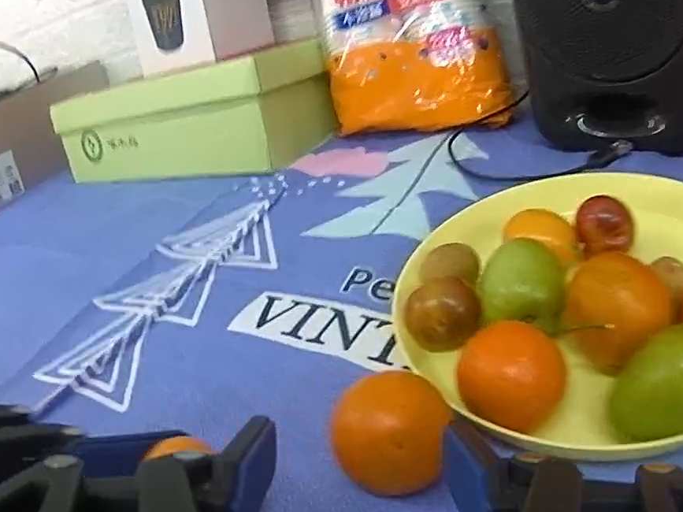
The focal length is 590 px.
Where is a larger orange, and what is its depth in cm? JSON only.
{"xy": [387, 428], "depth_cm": 17.6}
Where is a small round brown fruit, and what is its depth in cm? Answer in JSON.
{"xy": [443, 310], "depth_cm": 24.0}
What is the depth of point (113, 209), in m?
0.476
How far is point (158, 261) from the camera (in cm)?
37.0
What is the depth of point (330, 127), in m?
0.498
